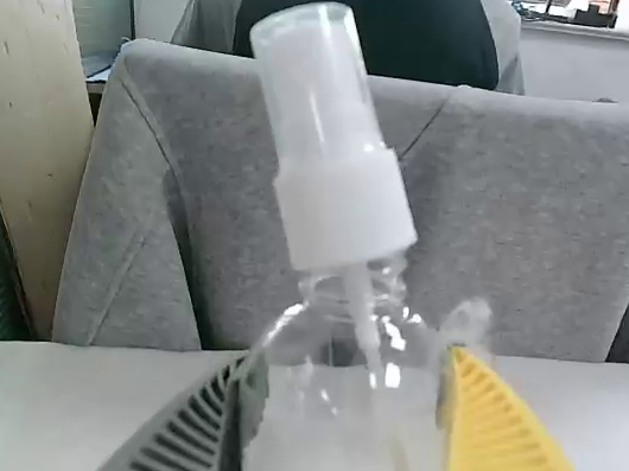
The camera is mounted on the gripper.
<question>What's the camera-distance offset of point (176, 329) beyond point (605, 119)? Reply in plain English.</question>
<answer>0.052 metres, approximately.</answer>
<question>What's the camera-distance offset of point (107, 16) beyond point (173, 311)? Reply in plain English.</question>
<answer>1.127 metres, approximately.</answer>
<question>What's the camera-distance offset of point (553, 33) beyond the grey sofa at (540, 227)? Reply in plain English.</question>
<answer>1.510 metres, approximately.</answer>
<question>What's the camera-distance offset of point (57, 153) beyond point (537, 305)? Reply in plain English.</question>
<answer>0.688 metres, approximately.</answer>
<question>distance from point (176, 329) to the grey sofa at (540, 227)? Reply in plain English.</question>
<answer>roughly 0.251 metres</answer>
